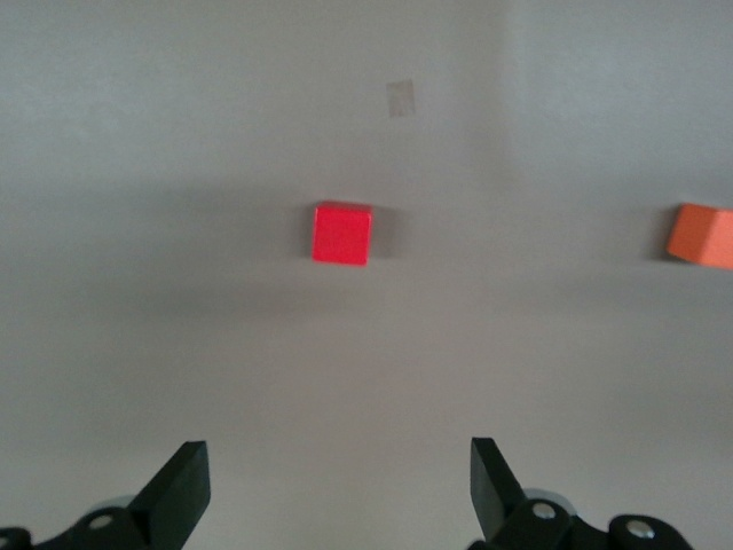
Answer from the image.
the red block at (341, 224) offset left or right of the gripper (cm; count right as positive) = -1.5
in-hand camera vertical offset from the tool axis to the red block at (341, 224) (cm; positive means down) = -9.1
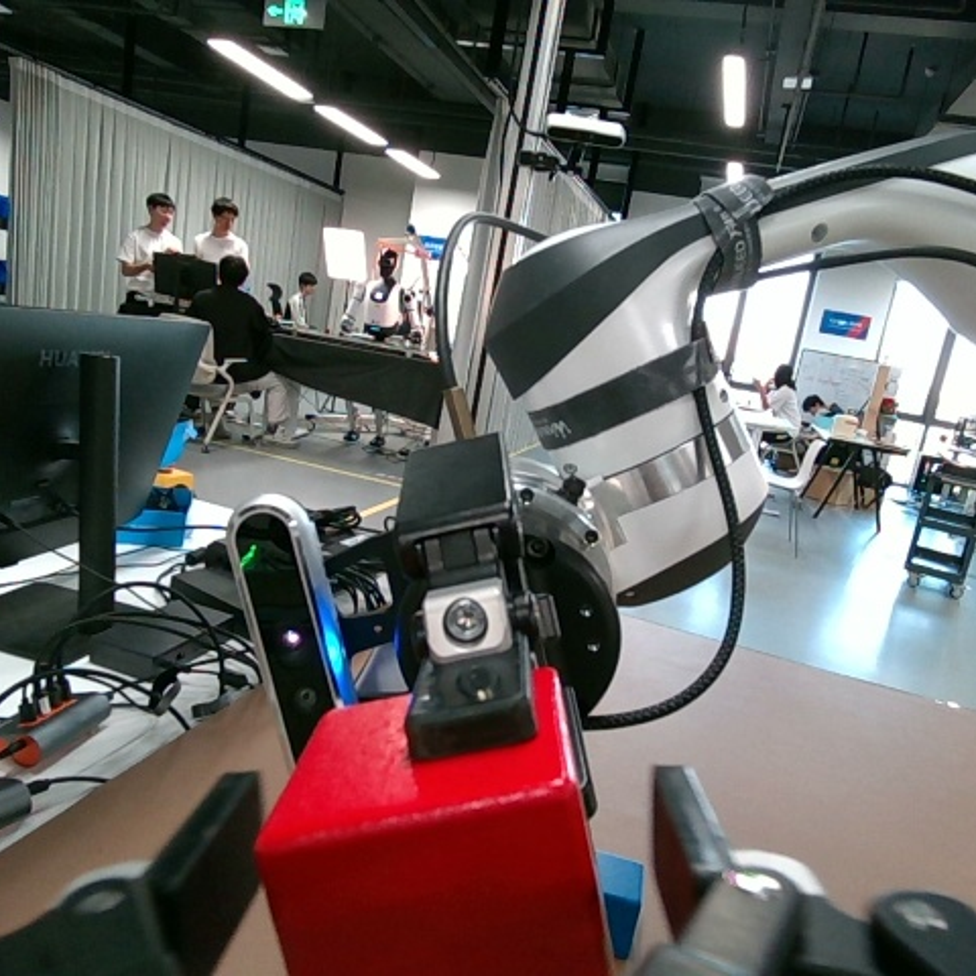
the red block offset left or right of the gripper (cm; positive means right) = -1.0
in-hand camera vertical offset from the tool axis to the red block (cm; use signs: + is down) = 0.6
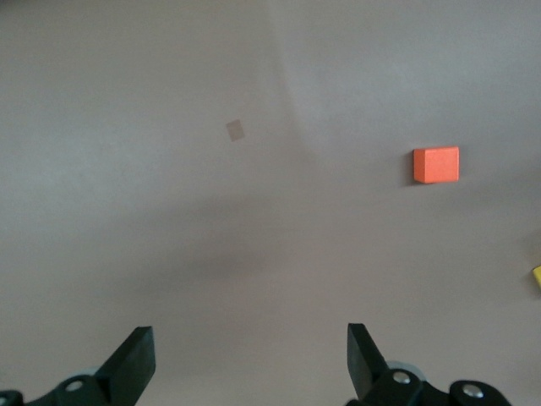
the block at (434, 164) offset left or right of the gripper (cm; use signs: + is right) = 24.6
in-hand camera vertical offset from the tool axis to the block at (434, 164) (cm; positive means down) = -9.6
